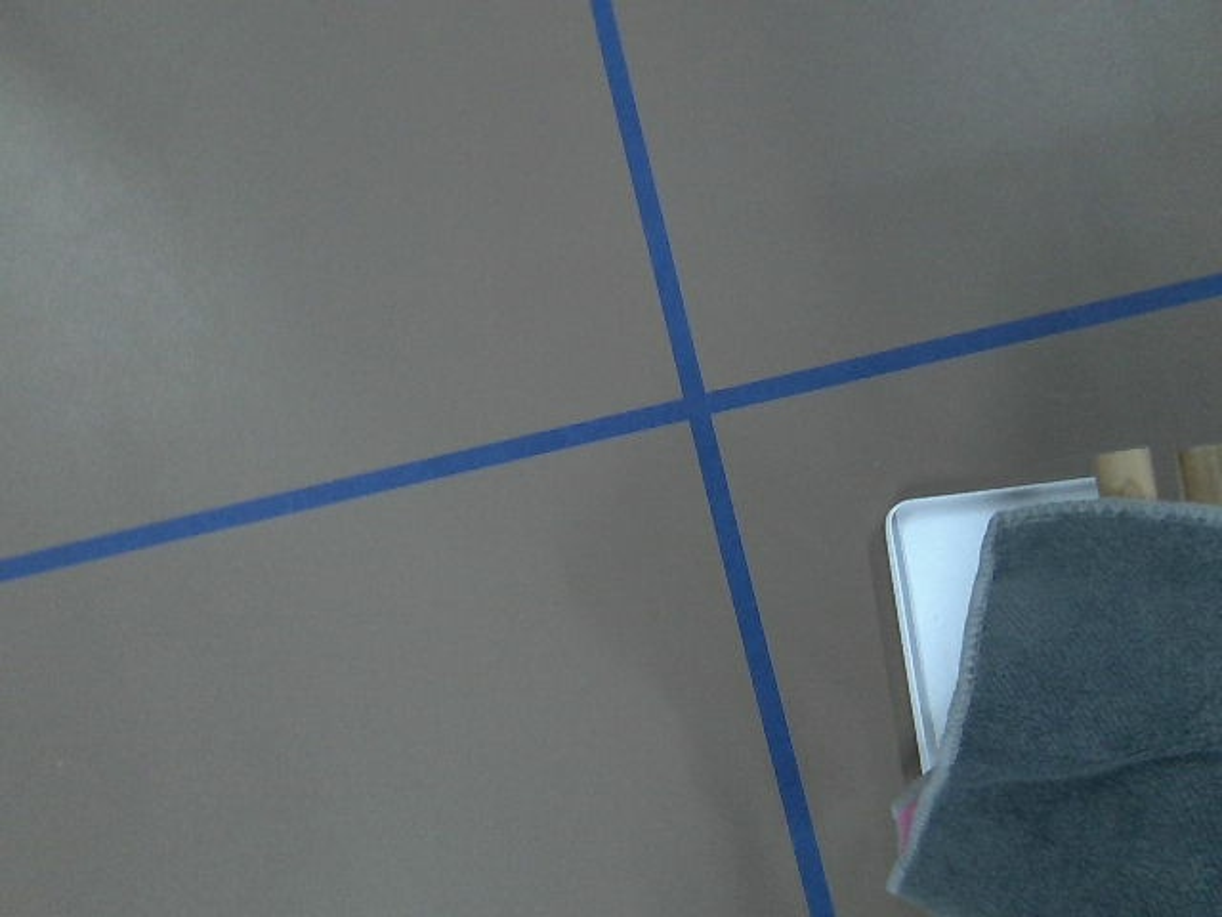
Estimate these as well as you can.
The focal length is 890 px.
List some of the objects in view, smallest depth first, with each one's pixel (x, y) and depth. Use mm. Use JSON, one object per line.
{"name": "dark gray towel", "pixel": [1077, 772], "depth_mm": 246}
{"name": "wooden cylinder", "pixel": [1129, 472], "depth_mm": 253}
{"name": "white tray", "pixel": [934, 543], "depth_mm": 383}

